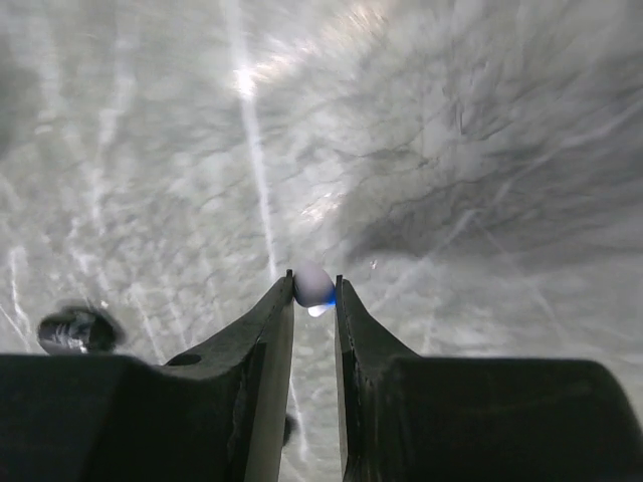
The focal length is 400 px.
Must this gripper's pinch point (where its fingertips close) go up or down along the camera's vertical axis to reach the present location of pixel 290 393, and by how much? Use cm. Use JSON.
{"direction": "down", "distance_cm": 7.4}

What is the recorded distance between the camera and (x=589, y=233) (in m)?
0.13

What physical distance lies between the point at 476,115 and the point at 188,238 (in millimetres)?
146

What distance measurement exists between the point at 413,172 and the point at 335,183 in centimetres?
3.1

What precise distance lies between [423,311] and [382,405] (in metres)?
0.14

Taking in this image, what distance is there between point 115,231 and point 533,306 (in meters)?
0.21

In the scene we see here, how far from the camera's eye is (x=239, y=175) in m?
0.17

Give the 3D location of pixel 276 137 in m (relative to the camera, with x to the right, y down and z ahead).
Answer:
(-0.020, -0.039, 0.151)

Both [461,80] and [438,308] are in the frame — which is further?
[438,308]

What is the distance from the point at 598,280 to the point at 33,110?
25.8 cm

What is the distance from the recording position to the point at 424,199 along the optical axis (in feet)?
0.46

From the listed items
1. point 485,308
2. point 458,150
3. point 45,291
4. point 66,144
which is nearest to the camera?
point 458,150

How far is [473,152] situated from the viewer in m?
0.13

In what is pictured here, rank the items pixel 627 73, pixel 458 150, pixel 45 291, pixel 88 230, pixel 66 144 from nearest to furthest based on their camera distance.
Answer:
pixel 627 73, pixel 458 150, pixel 66 144, pixel 88 230, pixel 45 291

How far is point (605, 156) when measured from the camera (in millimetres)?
114

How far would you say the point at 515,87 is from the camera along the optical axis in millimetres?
113

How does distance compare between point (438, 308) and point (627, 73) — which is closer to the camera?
point (627, 73)

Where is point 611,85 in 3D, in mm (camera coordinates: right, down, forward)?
(76, -41, 105)

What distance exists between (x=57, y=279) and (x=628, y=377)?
0.33 metres

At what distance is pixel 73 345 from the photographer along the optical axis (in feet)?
0.86

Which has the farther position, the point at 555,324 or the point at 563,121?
the point at 555,324

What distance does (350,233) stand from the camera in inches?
6.35

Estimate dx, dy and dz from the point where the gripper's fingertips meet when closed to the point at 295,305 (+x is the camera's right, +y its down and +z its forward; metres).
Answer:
(-0.011, 0.015, 0.046)

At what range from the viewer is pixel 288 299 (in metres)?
0.12

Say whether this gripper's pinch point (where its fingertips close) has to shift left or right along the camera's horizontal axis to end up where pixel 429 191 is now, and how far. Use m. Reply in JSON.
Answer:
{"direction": "right", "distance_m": 0.041}

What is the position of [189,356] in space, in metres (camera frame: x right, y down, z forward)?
(-0.027, 0.023, 0.077)

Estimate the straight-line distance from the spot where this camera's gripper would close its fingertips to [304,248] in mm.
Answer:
29
